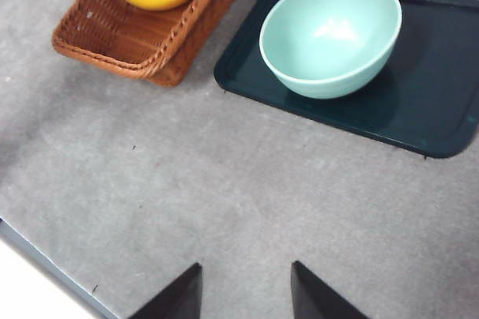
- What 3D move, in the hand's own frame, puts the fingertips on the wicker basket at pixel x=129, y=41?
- left by 6.0in, up by 3.2in, forward by 15.9in
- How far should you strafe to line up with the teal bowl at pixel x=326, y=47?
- right by 3.2in
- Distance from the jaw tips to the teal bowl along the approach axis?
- approx. 11.2in
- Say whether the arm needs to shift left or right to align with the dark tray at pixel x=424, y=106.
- right
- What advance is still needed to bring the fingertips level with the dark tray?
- approx. 8.3in
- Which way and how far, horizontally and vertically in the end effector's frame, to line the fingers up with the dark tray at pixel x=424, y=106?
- right by 6.1in, up by 1.0in
